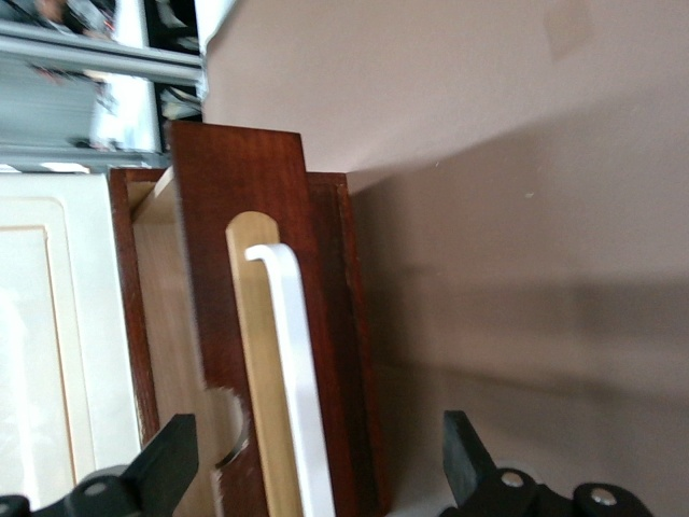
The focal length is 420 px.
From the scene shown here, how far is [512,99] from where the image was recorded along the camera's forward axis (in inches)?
9.82

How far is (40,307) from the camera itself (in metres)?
0.273

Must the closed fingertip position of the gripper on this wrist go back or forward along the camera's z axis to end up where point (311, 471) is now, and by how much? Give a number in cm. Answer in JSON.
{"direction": "forward", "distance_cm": 3.8}

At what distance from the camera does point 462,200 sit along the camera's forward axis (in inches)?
11.39

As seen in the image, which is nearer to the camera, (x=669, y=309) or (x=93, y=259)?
(x=669, y=309)

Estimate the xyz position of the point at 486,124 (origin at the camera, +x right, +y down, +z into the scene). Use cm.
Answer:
(8.9, -9.0, 26.7)

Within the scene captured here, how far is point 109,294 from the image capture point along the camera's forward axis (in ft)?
0.968

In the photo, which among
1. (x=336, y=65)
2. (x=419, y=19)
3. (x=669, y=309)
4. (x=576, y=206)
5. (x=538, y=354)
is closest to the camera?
(x=669, y=309)

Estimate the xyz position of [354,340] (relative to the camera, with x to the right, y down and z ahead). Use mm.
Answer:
(7, 74, 403)

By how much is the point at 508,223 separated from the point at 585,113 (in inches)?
2.88

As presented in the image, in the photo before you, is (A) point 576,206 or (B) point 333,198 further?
(B) point 333,198

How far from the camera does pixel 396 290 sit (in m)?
0.357

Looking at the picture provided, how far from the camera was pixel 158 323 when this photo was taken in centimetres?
31.1

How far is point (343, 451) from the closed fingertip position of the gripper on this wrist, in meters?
0.125

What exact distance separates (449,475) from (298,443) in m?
0.088

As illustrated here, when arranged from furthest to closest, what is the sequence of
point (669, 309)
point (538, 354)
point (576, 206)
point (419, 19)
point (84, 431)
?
point (419, 19)
point (84, 431)
point (538, 354)
point (576, 206)
point (669, 309)

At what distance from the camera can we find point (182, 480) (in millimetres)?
134

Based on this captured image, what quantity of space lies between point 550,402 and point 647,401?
54 mm

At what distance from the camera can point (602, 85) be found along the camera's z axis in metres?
0.208

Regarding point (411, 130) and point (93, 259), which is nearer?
point (93, 259)

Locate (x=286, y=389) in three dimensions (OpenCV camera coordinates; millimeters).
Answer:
(-30, 61, 204)

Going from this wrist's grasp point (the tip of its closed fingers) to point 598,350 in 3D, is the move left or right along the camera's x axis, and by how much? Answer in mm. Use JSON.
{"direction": "right", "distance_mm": 147}

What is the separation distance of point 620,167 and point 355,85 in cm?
24.1

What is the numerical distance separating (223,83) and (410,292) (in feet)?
1.626

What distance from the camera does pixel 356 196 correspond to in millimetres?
391

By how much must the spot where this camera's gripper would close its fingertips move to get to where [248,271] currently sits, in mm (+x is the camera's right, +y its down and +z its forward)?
(-41, -48, 60)

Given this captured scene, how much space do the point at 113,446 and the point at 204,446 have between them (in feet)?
0.205
